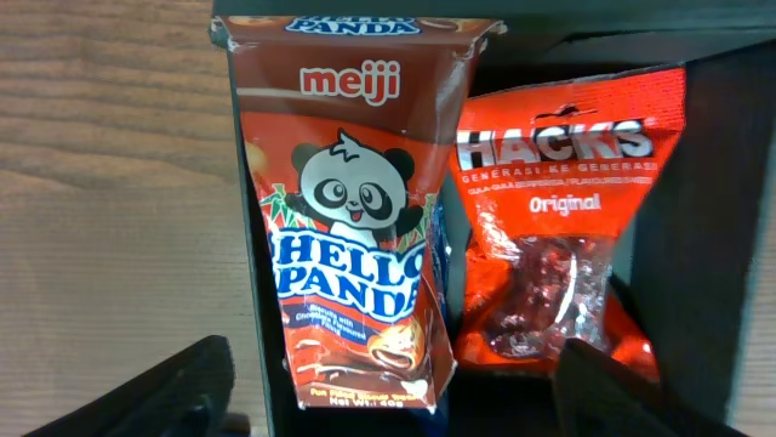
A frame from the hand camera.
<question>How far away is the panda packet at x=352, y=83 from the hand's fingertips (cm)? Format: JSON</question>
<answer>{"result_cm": 7}</answer>
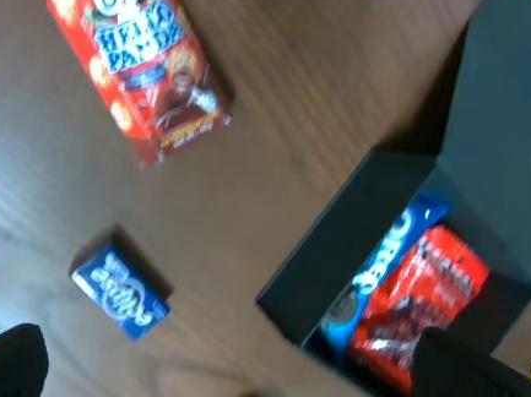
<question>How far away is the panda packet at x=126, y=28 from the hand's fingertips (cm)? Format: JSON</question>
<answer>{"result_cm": 22}</answer>
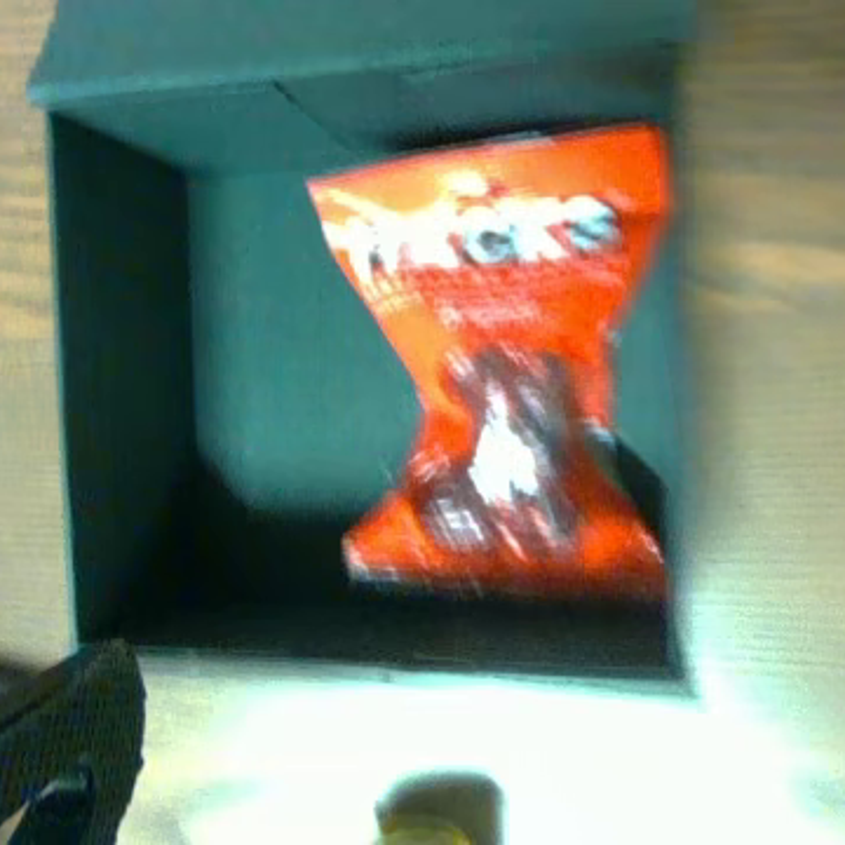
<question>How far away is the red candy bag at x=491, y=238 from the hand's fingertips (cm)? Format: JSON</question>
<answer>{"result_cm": 18}</answer>
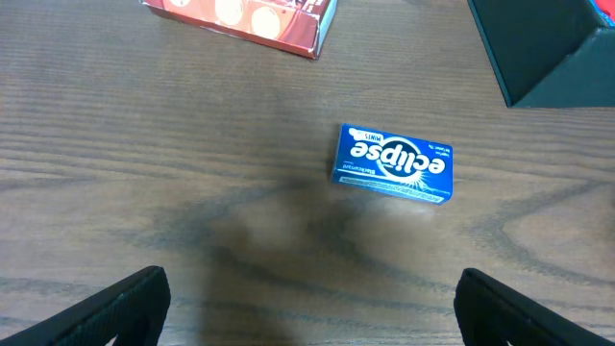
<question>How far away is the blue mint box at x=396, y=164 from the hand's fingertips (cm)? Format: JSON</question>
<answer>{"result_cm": 12}</answer>
